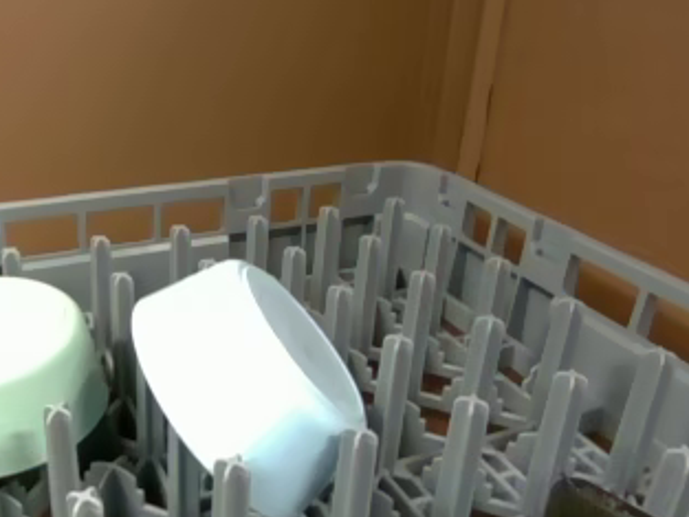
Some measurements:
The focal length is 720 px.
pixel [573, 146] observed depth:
63.8 cm
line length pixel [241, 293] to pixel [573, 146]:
42.8 cm
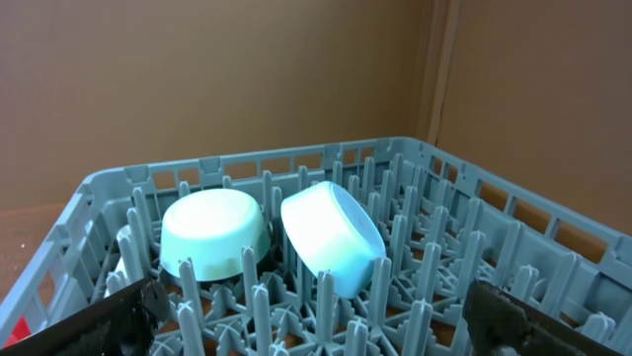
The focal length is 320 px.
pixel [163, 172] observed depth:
44.4 cm
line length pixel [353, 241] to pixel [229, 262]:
12.0 cm
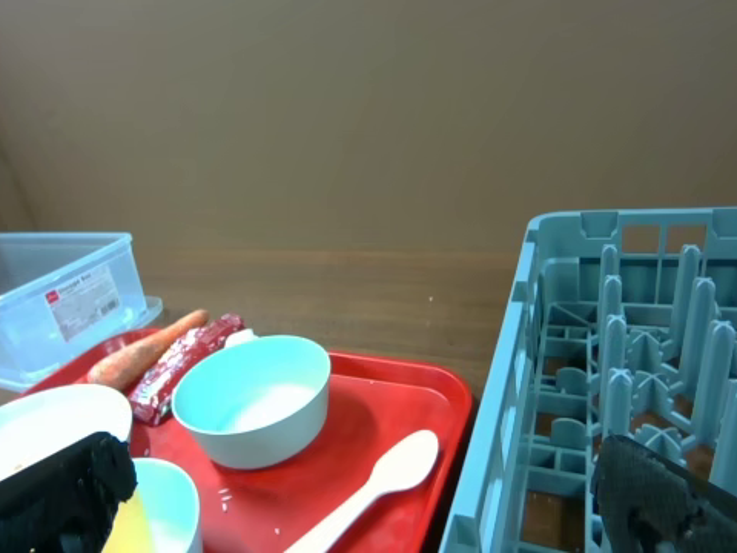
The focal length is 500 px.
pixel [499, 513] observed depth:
21.5 cm
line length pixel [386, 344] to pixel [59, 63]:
67.6 cm
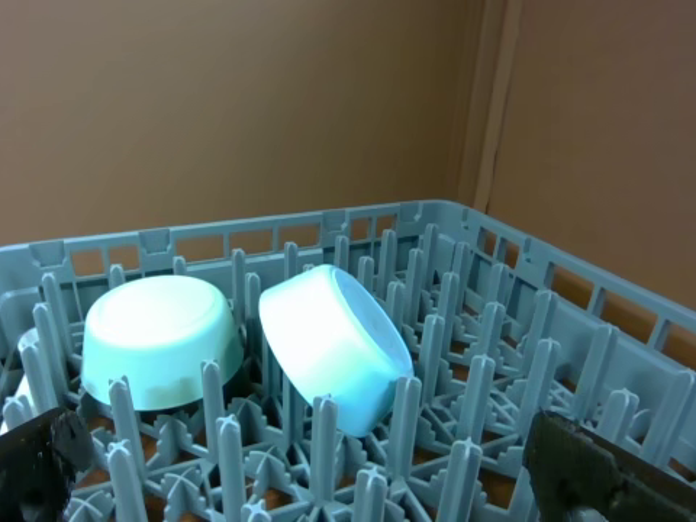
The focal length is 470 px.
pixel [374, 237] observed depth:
53.6 cm
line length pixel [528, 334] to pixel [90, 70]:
52.3 cm
